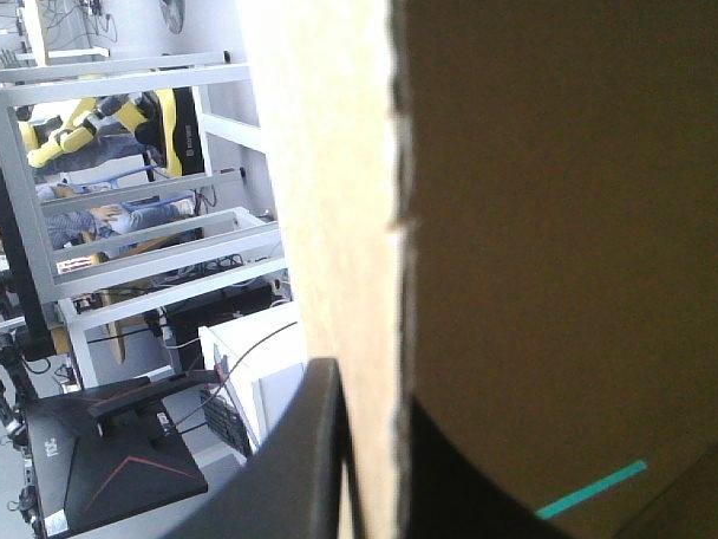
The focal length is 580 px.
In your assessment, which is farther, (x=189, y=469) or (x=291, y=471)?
(x=189, y=469)

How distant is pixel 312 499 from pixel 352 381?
0.098 feet

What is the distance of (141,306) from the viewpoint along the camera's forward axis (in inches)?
80.15

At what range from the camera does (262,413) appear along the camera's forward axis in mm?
1635

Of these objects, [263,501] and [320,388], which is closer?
[263,501]

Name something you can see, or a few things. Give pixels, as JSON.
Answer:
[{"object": "board wall", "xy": [333, 168]}]

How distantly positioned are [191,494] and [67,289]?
0.769m

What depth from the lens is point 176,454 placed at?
155.5 cm

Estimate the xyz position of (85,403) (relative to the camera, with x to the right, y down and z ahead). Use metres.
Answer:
(-0.789, 0.387, 1.708)

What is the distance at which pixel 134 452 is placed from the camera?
1.548 metres

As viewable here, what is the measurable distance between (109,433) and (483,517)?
1738 mm

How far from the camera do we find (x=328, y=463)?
0.081 meters

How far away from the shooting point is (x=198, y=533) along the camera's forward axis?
0.208 ft

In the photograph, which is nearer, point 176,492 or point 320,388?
point 320,388

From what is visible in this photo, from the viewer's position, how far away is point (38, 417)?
163.8 centimetres

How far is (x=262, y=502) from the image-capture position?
0.230 ft

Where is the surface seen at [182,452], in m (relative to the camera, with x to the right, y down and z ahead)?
(-0.466, 0.481, 1.567)

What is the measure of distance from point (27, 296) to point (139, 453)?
0.552 m
